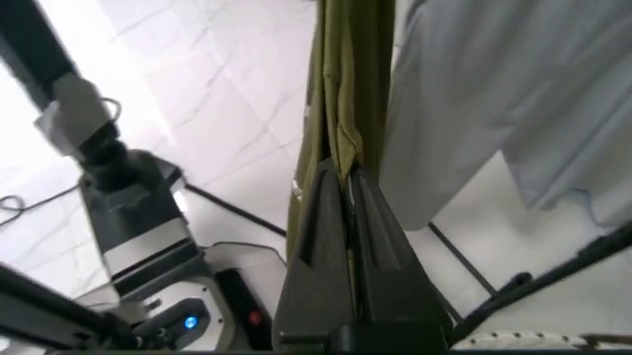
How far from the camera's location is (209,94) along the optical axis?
59.82 inches

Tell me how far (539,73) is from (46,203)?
1.56 metres

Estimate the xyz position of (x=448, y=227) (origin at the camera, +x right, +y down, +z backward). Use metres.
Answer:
(0.456, 0.172, -1.055)

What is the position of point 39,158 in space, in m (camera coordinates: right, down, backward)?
(-1.147, -0.073, -1.323)

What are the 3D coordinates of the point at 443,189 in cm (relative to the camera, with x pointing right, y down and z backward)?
(27.8, 2.9, -67.0)

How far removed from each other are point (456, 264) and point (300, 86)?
101.7cm

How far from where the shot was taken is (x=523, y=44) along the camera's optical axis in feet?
1.45

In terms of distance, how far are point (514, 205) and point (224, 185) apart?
1045 mm

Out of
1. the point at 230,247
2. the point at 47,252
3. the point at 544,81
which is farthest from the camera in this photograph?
the point at 47,252

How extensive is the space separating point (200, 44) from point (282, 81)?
57.7cm

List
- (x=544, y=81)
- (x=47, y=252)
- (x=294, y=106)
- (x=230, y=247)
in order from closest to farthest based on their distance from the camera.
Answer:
1. (x=544, y=81)
2. (x=230, y=247)
3. (x=47, y=252)
4. (x=294, y=106)

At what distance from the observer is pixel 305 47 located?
5.526 feet

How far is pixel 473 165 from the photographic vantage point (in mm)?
598

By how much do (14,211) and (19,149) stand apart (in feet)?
1.09

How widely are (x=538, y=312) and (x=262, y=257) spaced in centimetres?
79.8

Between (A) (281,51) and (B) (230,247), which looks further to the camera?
(A) (281,51)

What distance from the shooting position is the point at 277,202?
1.16 meters

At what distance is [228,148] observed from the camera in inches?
52.02

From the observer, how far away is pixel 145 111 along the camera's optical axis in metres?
1.45

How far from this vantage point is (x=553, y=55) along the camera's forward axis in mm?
447

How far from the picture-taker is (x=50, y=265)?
3.494ft

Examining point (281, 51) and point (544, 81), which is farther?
point (281, 51)
